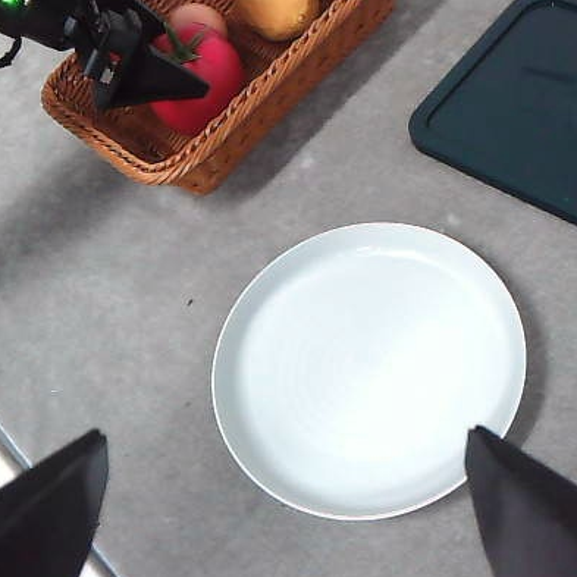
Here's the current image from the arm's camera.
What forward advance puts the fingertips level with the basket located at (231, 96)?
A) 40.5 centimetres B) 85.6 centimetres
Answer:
A)
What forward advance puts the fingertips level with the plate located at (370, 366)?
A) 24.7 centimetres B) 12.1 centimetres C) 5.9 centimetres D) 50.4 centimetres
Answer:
A)
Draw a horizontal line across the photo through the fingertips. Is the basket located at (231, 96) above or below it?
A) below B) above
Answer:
B)
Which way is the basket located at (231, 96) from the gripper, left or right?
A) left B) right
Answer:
A)
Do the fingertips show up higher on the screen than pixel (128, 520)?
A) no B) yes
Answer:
B)
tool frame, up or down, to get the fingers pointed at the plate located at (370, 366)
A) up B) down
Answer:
B)
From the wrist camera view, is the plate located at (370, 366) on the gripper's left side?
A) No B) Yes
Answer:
A)
